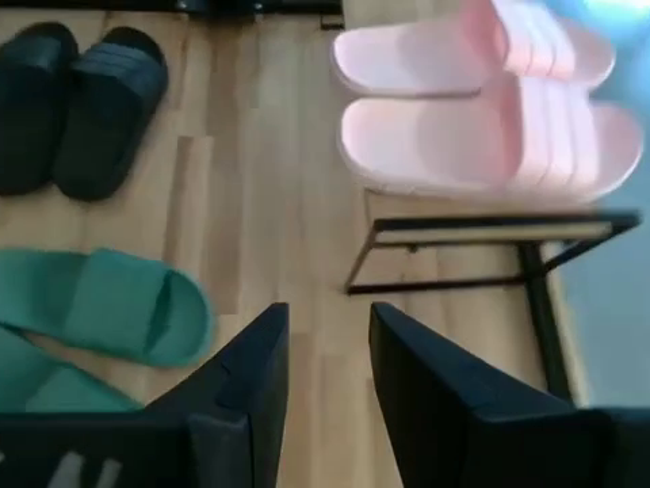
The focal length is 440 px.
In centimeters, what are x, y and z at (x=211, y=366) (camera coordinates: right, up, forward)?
(-1.8, -2.0, 7.0)

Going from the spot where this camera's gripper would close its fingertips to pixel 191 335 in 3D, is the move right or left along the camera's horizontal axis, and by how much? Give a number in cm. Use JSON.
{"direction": "left", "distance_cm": 13.6}

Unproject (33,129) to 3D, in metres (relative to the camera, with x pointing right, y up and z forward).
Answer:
(-0.345, 0.136, 0.495)

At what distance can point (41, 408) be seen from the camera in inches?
14.02

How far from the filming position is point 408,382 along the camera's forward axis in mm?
81

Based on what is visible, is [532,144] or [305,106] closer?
[532,144]

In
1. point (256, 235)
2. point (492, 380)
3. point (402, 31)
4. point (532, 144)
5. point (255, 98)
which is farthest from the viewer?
point (255, 98)

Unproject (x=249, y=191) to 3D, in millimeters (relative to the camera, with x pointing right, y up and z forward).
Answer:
(-91, 62, 523)

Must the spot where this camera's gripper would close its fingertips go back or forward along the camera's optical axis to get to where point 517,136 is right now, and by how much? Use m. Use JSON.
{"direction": "forward", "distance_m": 0.224}

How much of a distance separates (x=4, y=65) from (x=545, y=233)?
59.0cm

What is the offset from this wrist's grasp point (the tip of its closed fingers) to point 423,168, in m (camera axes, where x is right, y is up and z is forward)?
(0.073, 0.077, 0.239)

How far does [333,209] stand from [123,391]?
0.299 metres

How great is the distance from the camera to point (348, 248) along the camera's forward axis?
0.505 meters

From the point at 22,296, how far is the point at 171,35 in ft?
1.330

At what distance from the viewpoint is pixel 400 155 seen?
35.2cm

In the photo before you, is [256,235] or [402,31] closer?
[402,31]

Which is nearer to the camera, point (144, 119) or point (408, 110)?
point (408, 110)

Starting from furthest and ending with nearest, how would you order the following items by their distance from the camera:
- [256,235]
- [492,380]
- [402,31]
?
[256,235] > [402,31] > [492,380]

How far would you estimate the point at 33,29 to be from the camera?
0.537 metres

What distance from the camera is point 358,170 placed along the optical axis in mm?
344

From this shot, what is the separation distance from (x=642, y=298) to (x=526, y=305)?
1227 millimetres

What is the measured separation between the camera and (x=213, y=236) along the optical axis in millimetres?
497

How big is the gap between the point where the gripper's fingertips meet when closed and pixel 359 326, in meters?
0.371

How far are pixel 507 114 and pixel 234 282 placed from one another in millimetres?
307

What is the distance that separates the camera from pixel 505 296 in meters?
0.500

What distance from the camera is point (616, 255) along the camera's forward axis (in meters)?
1.497

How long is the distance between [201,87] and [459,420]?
595 mm
